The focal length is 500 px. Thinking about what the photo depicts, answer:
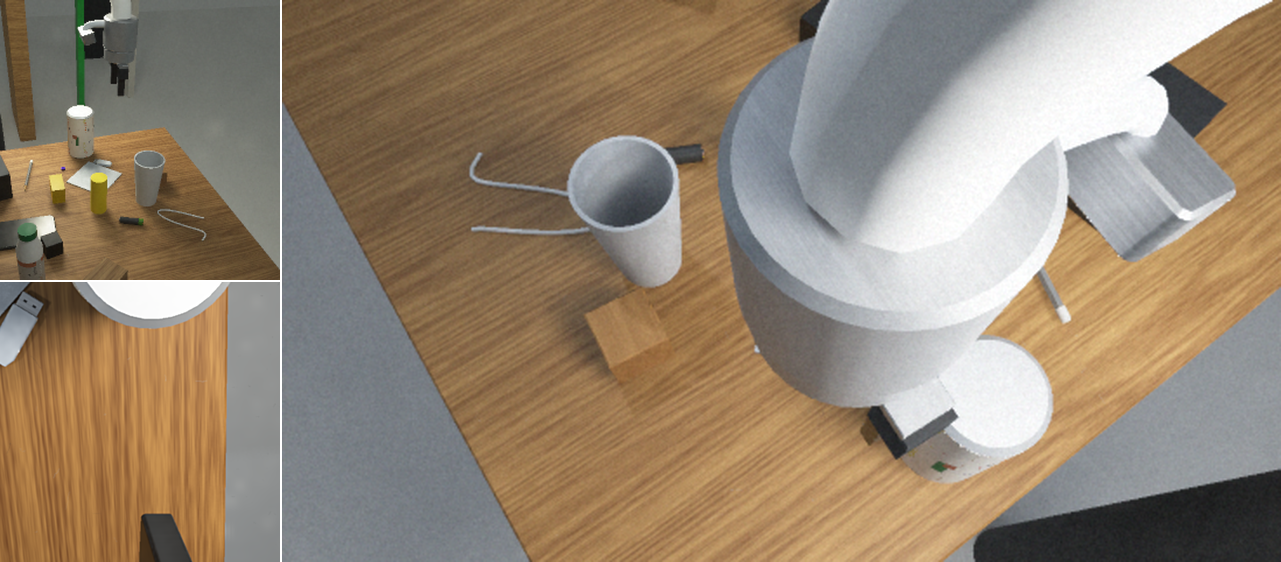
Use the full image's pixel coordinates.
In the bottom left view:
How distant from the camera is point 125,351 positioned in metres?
0.31

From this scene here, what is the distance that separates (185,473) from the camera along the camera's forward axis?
13.36 inches

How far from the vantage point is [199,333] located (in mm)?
315

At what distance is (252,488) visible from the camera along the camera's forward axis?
1371 millimetres

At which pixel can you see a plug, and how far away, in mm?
(15, 329), 290 mm

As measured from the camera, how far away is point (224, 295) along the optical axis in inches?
12.24

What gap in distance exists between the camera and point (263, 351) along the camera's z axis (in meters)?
1.27

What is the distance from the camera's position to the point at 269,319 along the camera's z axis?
125.3cm

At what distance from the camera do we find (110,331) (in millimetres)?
307
